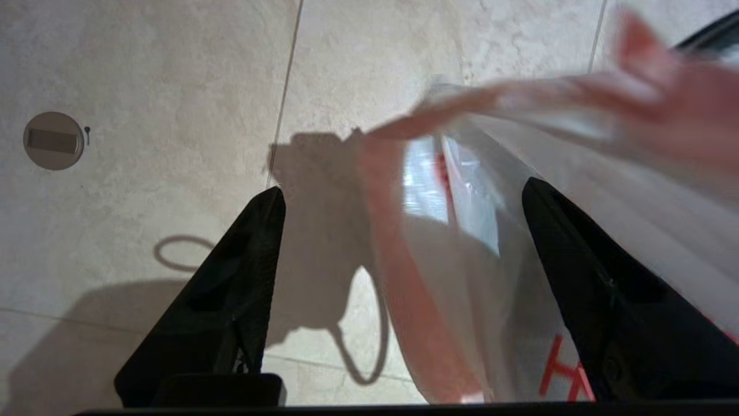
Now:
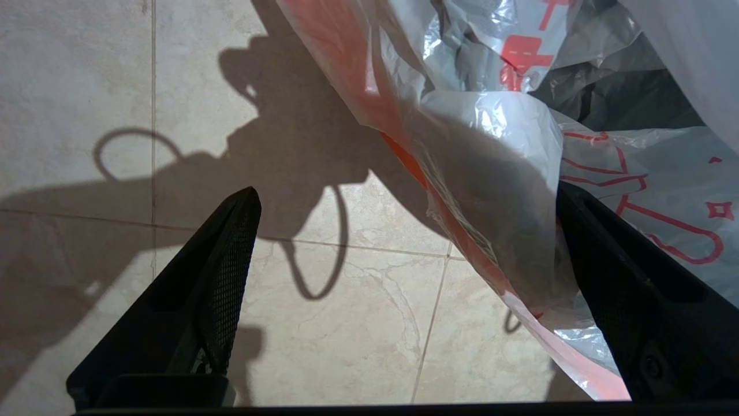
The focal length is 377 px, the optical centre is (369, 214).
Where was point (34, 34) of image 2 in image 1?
[177, 189]
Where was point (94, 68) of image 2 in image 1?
[216, 214]
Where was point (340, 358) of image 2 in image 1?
out of view
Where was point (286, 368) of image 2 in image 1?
out of view
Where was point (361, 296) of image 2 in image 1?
out of view
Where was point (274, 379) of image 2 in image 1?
out of view
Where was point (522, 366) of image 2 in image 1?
out of view
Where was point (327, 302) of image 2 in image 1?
out of view
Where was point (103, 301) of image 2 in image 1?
out of view
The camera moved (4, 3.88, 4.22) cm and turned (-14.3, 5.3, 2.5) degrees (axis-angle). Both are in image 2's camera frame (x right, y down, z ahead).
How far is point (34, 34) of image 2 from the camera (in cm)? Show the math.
In image 1: (177, 189)
Lens distortion: small
Corrected for the turn = (177, 189) rotated by (14.3, -5.3, -2.5) degrees = (117, 97)
Disparity in x = 117 - 34 = 83 px
Pixels from centre = 117 - 369 = -252 px
Depth = (focal length * move right - pixels from centre * move ahead) / disparity = (377 * 4 - (-252) * 4.22) / 83 = (1508 - (-1063.44)) / 83 = 2571.44 / 83 = 31.0 cm
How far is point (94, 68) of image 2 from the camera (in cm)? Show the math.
In image 1: (216, 214)
Lens distortion: small
Corrected for the turn = (216, 214) rotated by (14.3, -5.3, -2.5) degrees = (166, 124)
Disparity in x = 166 - 94 = 72 px
Pixels from centre = 166 - 369 = -203 px
Depth = (focal length * move right - pixels from centre * move ahead) / disparity = (377 * 4 - (-203) * 4.22) / 72 = (1508 - (-856.66)) / 72 = 2364.66 / 72 = 32.8 cm
